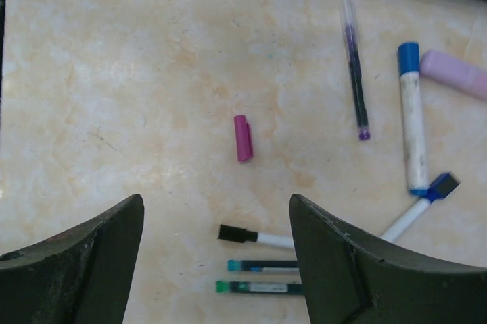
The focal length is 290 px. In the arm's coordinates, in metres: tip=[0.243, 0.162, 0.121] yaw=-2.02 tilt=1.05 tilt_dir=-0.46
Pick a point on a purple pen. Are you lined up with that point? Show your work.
Purple pen: at (348, 18)
Spot straight below the gripper: (216, 210)
Offset right in the picture ≈ 0.130 m
Offset up in the picture ≈ 0.189 m
Picture right, in the arm's axes = (cos(yaw), sin(yaw)) = (cos(-2.02), sin(-2.02)) = (-0.434, -0.901)
Picture up, in the arm's axes = (-sin(yaw), cos(yaw)) = (0.901, -0.434)
Move = offset right × picture right + offset up × picture up = 0.130 × (-0.434, -0.901) + 0.189 × (0.901, -0.434) = (0.114, -0.199) m
Goal = tip + move = (0.243, 0.162) + (0.114, -0.199) = (0.357, -0.037) m
Distance to move = √(0.114² + (-0.199)²) = 0.229 m
Lined up (within 0.02 m)? 0.229 ≥ 0.02, so no
